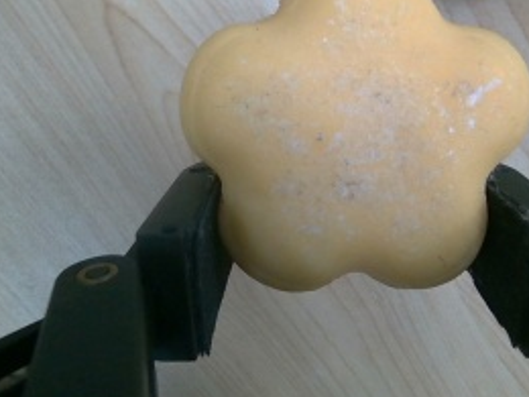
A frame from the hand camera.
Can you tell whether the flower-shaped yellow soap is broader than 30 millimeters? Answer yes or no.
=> Yes.
